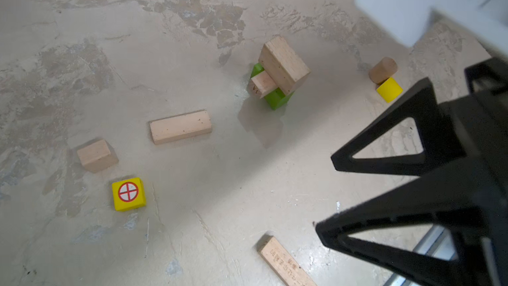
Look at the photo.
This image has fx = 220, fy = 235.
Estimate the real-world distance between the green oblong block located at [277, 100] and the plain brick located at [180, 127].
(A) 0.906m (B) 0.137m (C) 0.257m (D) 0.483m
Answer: B
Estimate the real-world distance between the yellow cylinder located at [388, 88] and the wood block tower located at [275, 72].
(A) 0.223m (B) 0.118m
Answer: A
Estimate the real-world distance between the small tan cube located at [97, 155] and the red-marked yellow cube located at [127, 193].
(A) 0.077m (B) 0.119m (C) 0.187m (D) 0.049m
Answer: D
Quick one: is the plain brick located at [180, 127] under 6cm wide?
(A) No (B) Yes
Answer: B
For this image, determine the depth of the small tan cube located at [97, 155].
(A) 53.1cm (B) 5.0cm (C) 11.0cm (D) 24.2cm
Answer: D
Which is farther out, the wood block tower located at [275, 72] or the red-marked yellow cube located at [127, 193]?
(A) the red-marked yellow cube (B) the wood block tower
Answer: B
